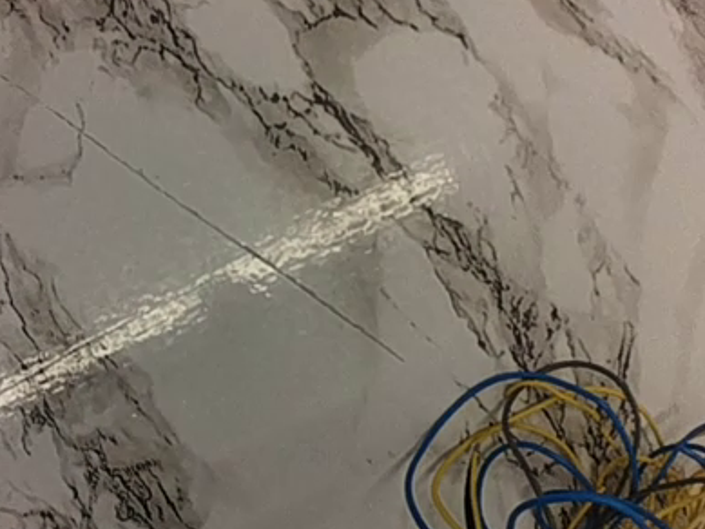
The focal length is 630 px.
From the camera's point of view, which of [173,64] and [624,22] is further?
[624,22]

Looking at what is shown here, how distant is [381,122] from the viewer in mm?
183

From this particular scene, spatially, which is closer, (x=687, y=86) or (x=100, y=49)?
(x=100, y=49)

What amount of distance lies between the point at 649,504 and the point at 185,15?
0.690 ft

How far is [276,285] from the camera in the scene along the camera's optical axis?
173 millimetres

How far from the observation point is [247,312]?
17.1 cm

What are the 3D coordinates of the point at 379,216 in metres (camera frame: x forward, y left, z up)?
(0.180, -0.008, 0.014)

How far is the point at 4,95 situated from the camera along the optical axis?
0.530 feet

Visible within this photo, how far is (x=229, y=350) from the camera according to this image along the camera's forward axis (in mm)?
169

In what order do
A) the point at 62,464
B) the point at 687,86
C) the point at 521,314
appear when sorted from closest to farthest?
1. the point at 62,464
2. the point at 521,314
3. the point at 687,86

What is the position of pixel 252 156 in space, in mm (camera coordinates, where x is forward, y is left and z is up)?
(175, 28, 31)

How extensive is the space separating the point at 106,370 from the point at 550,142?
152 mm

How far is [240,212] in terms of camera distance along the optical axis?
17.3 centimetres

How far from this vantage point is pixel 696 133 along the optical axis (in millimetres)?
207

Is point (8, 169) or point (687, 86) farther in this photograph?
point (687, 86)

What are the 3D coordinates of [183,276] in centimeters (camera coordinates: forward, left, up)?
(16.8, 4.6, -0.3)

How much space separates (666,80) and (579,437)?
13.1cm

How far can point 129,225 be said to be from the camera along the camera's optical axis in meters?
0.166

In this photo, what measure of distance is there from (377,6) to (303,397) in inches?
4.77

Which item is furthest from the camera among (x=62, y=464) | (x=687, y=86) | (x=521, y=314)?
(x=687, y=86)

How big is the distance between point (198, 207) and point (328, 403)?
0.066 m

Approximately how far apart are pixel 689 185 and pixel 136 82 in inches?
7.45

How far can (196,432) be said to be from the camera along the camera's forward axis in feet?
0.544
